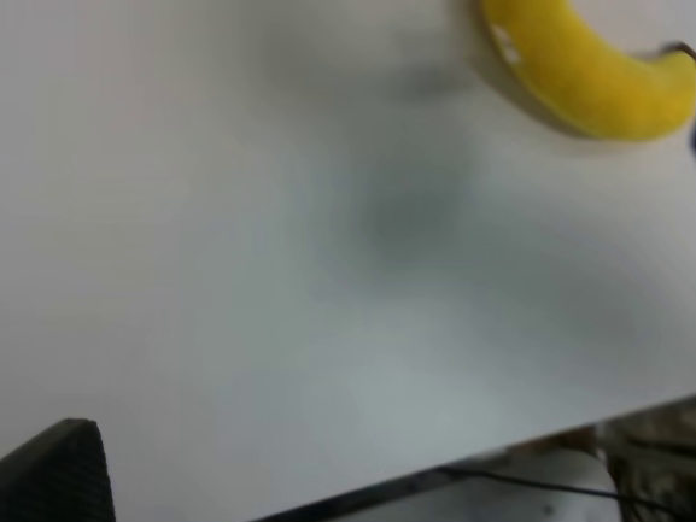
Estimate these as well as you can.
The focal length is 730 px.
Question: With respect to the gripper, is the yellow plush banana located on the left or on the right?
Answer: For the yellow plush banana, it's right.

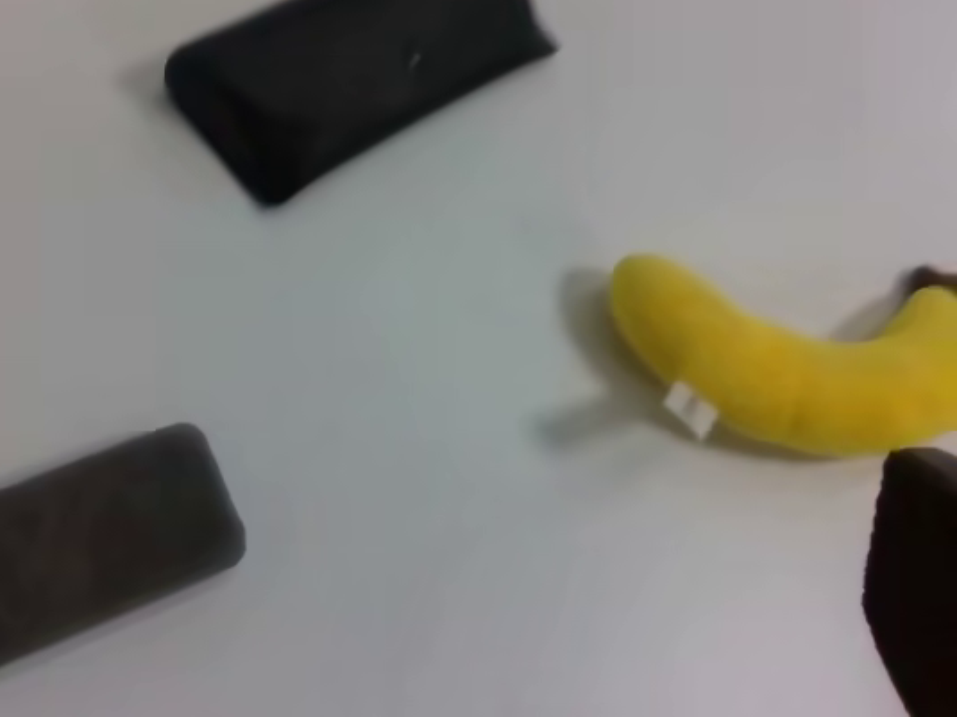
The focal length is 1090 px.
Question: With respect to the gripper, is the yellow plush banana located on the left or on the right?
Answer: For the yellow plush banana, it's right.

